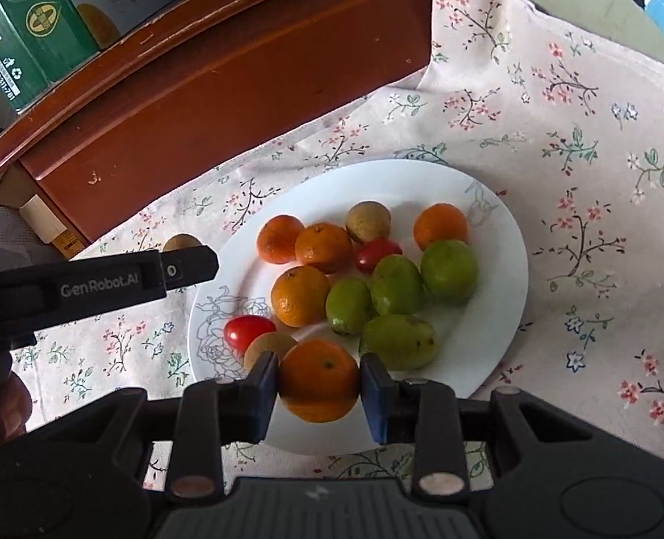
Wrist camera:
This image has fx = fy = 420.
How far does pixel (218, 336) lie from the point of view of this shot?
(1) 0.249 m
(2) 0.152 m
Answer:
(1) 0.249 m
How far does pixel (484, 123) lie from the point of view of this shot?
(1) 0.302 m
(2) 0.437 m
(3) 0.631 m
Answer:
(1) 0.302 m
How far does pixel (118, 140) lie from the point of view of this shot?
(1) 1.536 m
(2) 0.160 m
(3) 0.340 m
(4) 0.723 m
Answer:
(3) 0.340 m
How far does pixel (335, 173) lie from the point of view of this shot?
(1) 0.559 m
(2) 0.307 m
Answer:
(2) 0.307 m
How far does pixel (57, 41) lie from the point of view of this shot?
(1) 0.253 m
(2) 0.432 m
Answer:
(1) 0.253 m
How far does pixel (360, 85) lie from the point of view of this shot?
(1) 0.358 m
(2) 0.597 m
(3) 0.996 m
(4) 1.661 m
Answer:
(1) 0.358 m
